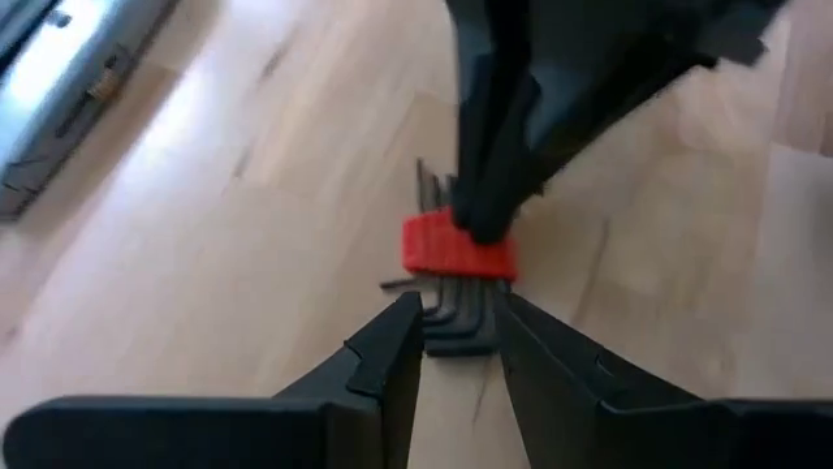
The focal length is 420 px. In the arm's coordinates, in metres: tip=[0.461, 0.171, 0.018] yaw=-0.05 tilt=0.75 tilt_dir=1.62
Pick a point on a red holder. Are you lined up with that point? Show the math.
Red holder: at (457, 245)
Going straight down, the gripper lands at: (459, 325)
Gap right in the picture ≈ 0.000 m
Gap up in the picture ≈ 0.024 m
Picture right, in the arm's axes = (cos(yaw), sin(yaw)) = (cos(-0.05), sin(-0.05)) = (0.999, -0.050)
Picture up, in the arm's axes = (-sin(yaw), cos(yaw)) = (0.050, 0.999)
Move = gap right * picture right + gap up * picture up = 0.000 * (0.999, -0.050) + 0.024 * (0.050, 0.999) = (0.001, 0.024) m
New position = tip + move = (0.461, 0.171) + (0.001, 0.024) = (0.462, 0.195) m
Distance to move = sqrt(0.001^2 + 0.024^2) = 0.024 m
Lined up (within 0.02 m)? 0.024 >= 0.02, so no
